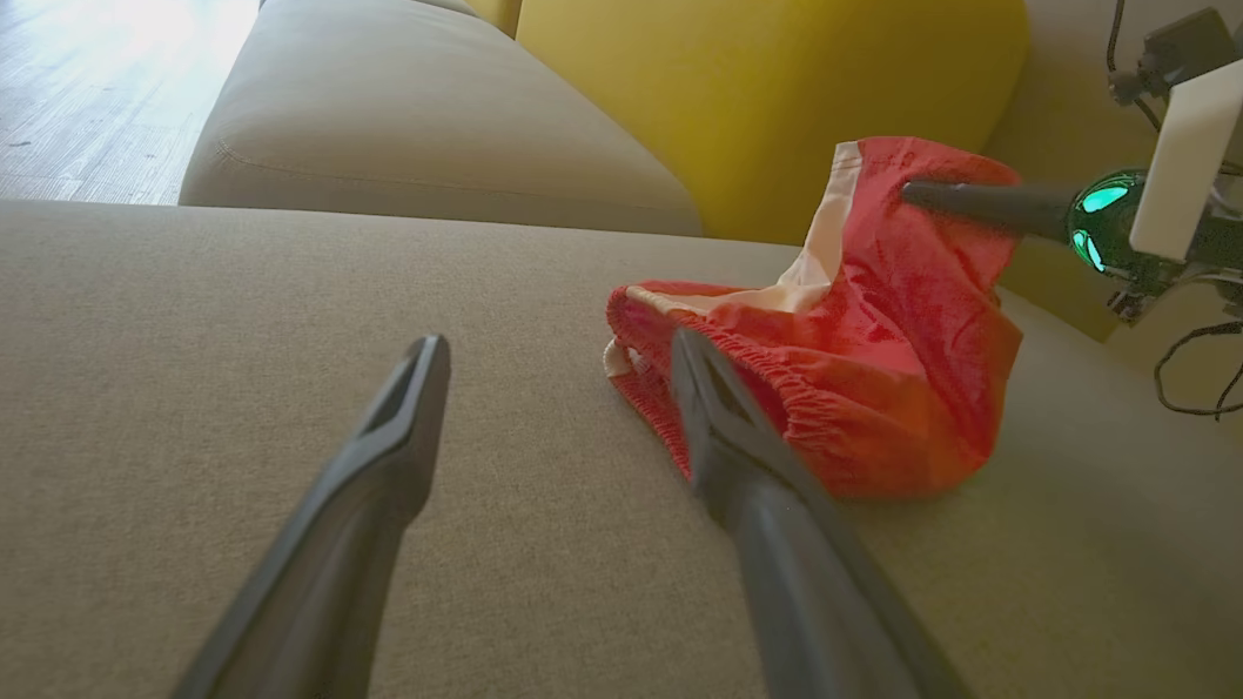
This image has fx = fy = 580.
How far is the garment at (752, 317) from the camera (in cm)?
25.9
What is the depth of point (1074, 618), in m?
0.232
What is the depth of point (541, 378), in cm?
26.8
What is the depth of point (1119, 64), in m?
0.603
